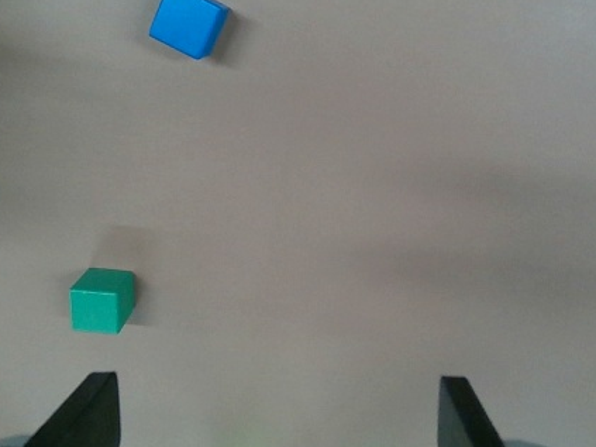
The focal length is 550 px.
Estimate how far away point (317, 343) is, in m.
0.631
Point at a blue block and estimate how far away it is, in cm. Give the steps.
Position in the image: (190, 19)
Edge pixels: (158, 7), (219, 35)
Apparent size = sqrt((219 - 158)^2 + (35 - 7)^2) = 67 px
True size ≈ 5.5 cm
Depth = focal length * true size / apparent size = 550 * 5.5 / 67 = 45.1 cm
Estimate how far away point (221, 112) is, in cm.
54.5
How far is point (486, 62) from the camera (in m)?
0.533
